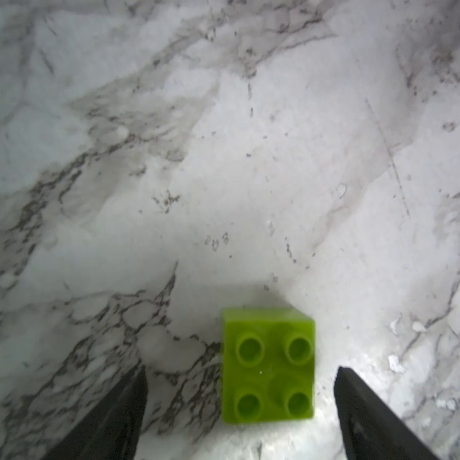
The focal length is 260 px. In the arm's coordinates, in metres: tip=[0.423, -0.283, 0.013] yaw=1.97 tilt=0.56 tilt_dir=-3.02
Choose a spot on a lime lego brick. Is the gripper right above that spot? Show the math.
Lime lego brick: at (268, 336)
Going straight down, the gripper lands at: (237, 379)
Offset right in the picture ~ 0.008 m
Offset up in the picture ~ 0.017 m
Picture right, in the arm's axes = (cos(yaw), sin(yaw)) = (cos(1.97), sin(1.97)) = (-0.389, 0.921)
Picture up, in the arm's axes = (-sin(yaw), cos(yaw)) = (-0.921, -0.389)
Move = offset right * picture right + offset up * picture up = 0.008 * (-0.389, 0.921) + 0.017 * (-0.921, -0.389) = (-0.019, 0.001) m
Target = tip + move = (0.423, -0.283) + (-0.019, 0.001) = (0.404, -0.282) m
Length of the move = sqrt((-0.019)**2 + 0.001**2) = 0.019 m
Lined up (within 0.02 m)? 0.019 < 0.02, so yes
